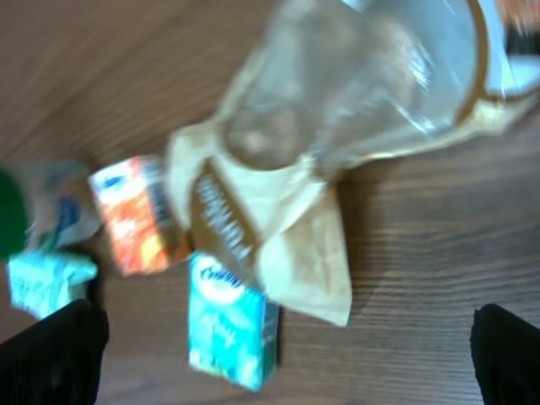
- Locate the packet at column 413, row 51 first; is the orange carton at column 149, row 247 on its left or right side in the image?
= left
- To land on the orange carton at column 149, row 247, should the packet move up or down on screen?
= down
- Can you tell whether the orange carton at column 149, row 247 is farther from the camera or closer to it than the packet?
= farther
